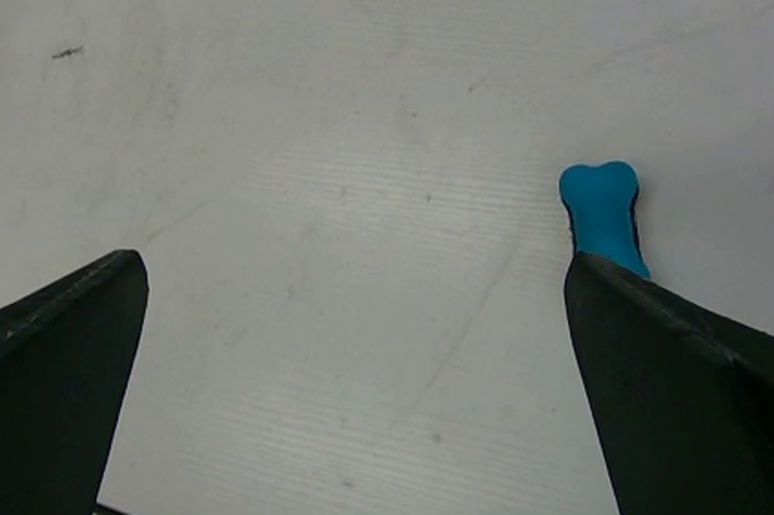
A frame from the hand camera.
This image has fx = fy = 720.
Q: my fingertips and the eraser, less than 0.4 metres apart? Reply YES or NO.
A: YES
